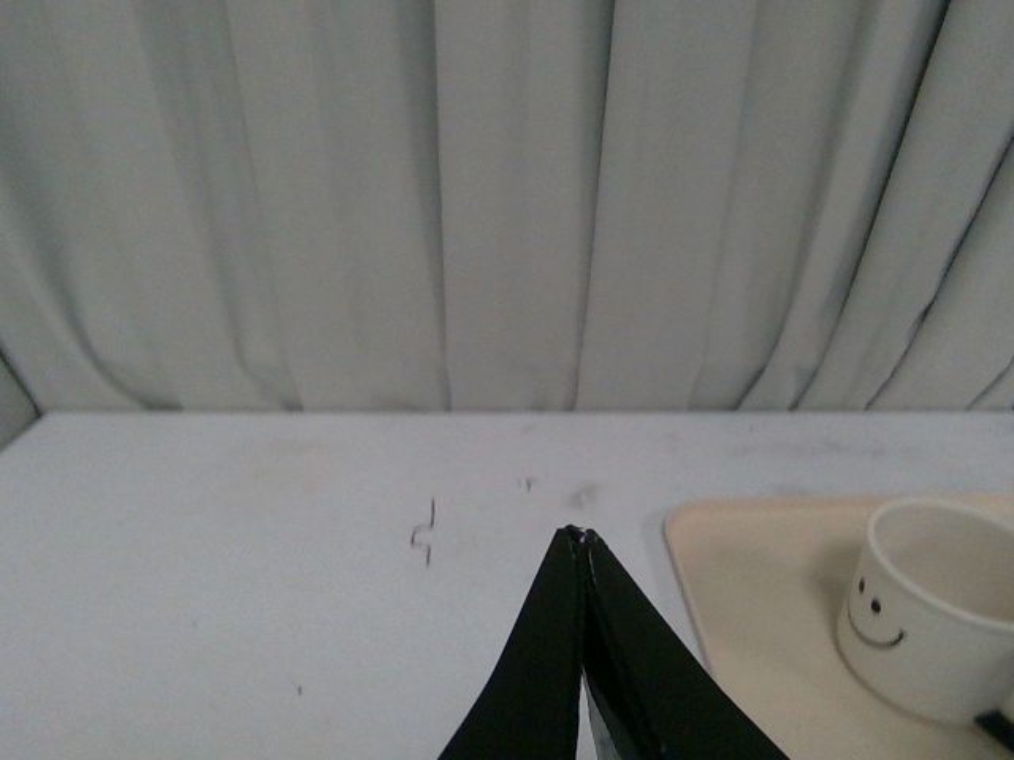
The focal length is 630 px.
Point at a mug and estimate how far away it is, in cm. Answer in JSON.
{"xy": [927, 610], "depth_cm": 30.6}
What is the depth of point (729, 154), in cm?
45.9
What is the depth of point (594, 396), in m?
0.60
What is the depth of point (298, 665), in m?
0.37
